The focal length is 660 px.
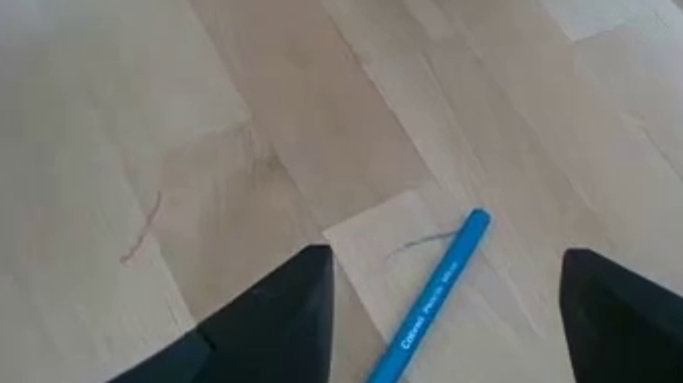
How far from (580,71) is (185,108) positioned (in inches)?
6.20

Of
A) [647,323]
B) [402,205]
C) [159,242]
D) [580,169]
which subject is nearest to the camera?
[647,323]

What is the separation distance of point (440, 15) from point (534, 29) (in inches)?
1.62

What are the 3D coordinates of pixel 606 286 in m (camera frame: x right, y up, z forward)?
(0.037, -0.013, 0.090)

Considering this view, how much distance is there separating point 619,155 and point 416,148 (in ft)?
0.269

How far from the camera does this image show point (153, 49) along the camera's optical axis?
23.0cm

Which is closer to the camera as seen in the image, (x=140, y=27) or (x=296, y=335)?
(x=296, y=335)

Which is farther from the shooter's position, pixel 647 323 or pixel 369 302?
pixel 369 302

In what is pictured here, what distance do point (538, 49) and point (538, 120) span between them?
36 mm

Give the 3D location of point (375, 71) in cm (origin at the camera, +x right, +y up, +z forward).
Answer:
(1.3, 4.5, 24.4)

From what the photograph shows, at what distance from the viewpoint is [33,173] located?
7.92 inches

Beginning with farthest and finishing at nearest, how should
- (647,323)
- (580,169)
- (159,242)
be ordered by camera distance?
(580,169), (159,242), (647,323)

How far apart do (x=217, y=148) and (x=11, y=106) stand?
6.5cm

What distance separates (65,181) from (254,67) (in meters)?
0.074

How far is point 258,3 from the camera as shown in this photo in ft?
0.816

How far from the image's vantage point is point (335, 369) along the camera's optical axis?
0.190 metres

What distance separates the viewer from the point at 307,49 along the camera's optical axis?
242 mm

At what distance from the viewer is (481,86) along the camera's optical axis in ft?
0.820

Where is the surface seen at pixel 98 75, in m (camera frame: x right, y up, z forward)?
(-0.080, 0.038, 0.221)

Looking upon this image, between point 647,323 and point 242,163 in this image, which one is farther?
point 242,163

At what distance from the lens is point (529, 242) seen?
22.1 cm

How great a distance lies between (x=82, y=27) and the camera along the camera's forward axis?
22.9 centimetres

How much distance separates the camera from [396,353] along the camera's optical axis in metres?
0.193
